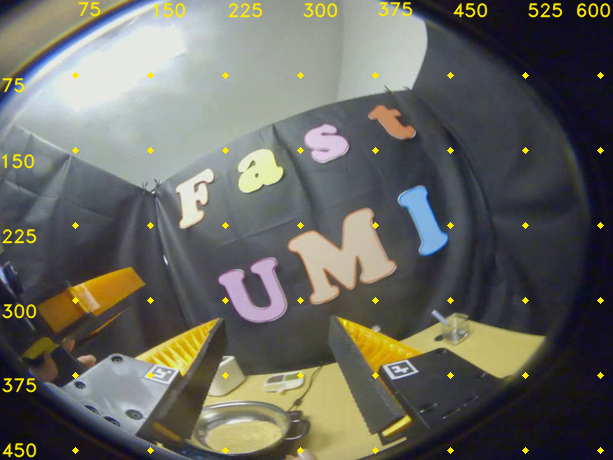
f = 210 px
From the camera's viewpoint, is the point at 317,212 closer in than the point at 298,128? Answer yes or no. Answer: Yes
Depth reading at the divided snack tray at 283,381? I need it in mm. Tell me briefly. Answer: Close to 596 mm.
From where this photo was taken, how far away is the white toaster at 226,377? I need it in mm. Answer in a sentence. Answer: It's 553 mm away.
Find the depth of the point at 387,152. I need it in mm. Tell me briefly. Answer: About 902 mm from the camera.
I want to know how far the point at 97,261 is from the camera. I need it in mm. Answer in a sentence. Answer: It's 524 mm away.
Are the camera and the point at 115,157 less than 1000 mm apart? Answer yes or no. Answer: No
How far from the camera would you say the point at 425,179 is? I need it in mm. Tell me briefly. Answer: Maybe 842 mm.
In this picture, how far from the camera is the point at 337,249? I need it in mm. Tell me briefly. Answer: 833 mm from the camera.
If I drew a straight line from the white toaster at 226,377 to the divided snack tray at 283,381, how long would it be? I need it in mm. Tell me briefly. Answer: Around 226 mm.
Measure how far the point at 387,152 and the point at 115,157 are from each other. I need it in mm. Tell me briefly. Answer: Approximately 2449 mm.
